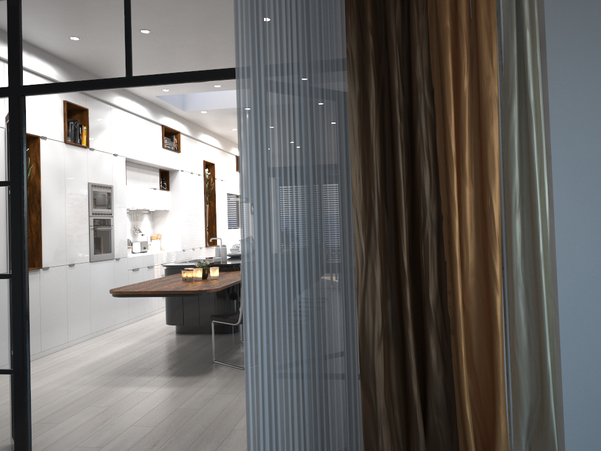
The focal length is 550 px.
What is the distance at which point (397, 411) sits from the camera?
7.60ft

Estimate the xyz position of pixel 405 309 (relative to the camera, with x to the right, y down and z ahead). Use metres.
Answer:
(0.44, 0.34, 2.28)

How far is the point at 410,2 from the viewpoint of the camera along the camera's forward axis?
233 cm

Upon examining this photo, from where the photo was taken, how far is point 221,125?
1081 centimetres

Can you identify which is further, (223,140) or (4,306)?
(223,140)

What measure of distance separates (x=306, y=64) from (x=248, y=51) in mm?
290

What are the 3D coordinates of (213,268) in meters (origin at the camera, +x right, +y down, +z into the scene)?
(-0.91, 0.45, 5.73)

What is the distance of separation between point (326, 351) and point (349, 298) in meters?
0.27

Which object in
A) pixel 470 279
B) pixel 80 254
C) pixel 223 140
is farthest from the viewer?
pixel 223 140

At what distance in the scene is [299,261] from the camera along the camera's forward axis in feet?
8.23

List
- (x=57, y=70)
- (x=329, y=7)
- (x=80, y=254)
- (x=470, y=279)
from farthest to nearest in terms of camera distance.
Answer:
(x=80, y=254)
(x=57, y=70)
(x=329, y=7)
(x=470, y=279)

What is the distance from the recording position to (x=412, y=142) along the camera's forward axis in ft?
7.71

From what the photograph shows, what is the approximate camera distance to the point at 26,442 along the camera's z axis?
3.01 metres

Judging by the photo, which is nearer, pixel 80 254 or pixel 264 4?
pixel 264 4

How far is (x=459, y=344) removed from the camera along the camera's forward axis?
88.5 inches

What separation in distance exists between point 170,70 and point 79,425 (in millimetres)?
2530

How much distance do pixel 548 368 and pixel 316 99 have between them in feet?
4.90

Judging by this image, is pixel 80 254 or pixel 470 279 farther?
pixel 80 254

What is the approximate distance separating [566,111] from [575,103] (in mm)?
53

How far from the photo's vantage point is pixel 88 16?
2.95 metres

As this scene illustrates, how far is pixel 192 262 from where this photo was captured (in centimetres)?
778

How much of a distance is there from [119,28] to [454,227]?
2.04 meters

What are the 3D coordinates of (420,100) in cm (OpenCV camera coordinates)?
(51, -53, 232)
